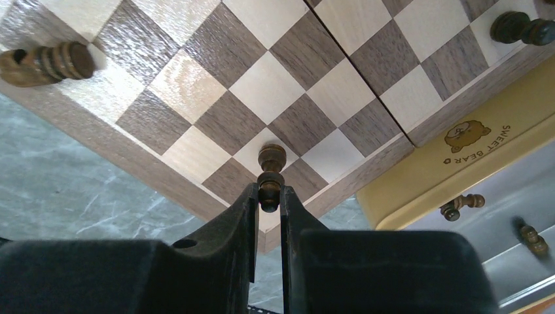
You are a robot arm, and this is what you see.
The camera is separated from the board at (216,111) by 6.3in.
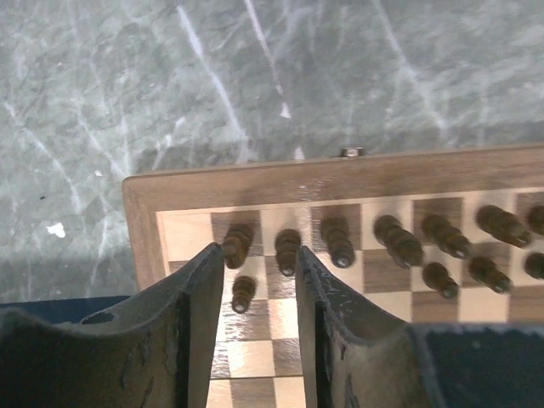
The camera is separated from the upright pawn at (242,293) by 8.6in.
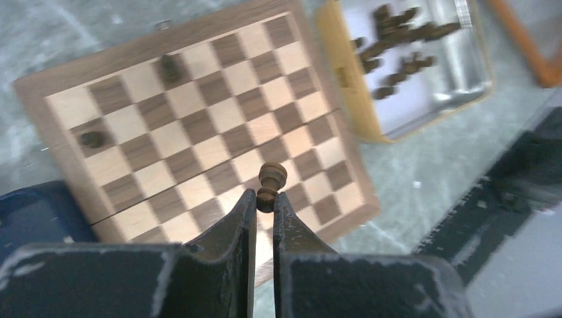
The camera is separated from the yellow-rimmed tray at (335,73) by 13.9in.
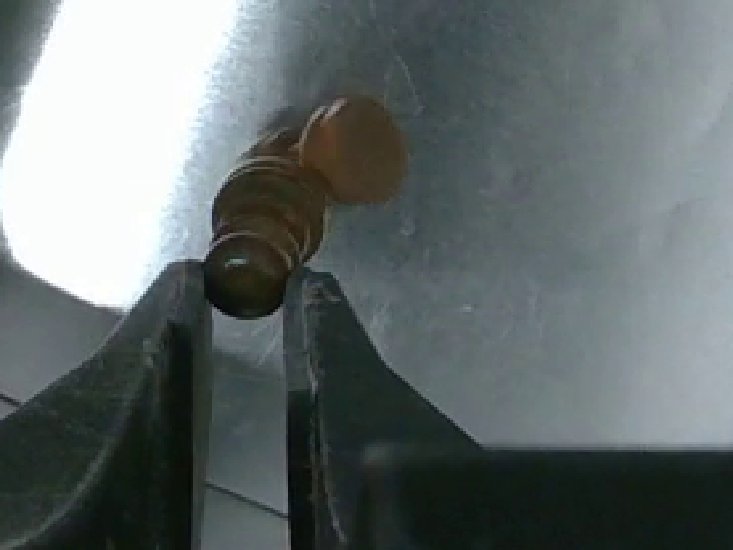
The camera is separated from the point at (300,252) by 6.0in.
